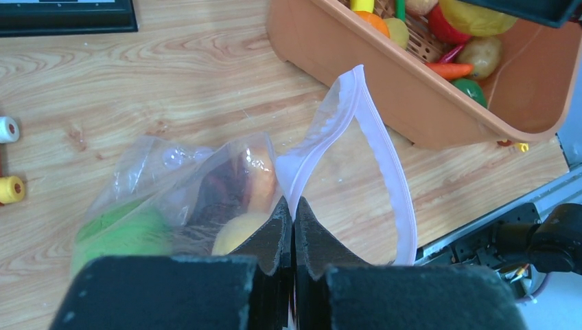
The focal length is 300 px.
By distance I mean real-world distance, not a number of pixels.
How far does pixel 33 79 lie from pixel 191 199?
0.22m

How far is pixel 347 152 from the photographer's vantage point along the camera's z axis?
438 mm

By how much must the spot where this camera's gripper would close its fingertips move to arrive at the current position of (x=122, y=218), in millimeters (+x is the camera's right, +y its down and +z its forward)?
(-173, 34, 145)

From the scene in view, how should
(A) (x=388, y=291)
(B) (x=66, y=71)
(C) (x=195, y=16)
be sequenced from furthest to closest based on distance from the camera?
(C) (x=195, y=16), (B) (x=66, y=71), (A) (x=388, y=291)

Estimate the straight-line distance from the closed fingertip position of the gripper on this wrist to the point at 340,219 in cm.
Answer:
28.2

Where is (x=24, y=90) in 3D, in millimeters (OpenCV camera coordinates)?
(-305, -87, 328)

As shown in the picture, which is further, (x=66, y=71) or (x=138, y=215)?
(x=66, y=71)

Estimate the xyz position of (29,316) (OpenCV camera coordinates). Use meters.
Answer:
(-0.274, 0.153, 0.302)

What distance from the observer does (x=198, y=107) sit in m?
0.38

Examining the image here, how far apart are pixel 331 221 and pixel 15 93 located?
0.40 metres

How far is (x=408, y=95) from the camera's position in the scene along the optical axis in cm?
33.7

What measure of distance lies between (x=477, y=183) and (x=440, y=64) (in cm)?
21.7

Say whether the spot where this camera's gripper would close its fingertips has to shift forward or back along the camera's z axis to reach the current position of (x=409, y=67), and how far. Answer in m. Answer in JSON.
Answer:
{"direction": "forward", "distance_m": 0.139}

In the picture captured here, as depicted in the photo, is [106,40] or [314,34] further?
[106,40]

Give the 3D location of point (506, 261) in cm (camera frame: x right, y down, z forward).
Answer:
(34.0, 15.1, 47.3)

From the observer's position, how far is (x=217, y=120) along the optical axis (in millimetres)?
388

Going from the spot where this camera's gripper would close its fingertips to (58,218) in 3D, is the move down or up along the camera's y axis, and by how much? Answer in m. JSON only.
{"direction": "down", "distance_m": 0.038}

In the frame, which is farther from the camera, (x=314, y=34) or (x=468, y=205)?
(x=468, y=205)

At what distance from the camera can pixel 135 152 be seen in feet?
1.16

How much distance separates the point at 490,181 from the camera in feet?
1.69

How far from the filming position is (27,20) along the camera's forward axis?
12.50 inches

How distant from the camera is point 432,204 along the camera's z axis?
47.0cm

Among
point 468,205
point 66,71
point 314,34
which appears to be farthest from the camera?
point 468,205

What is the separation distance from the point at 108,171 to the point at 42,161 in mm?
65

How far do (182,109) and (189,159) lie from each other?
67 mm

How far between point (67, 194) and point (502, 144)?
66.2 cm

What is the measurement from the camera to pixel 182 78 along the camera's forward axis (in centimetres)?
38.2
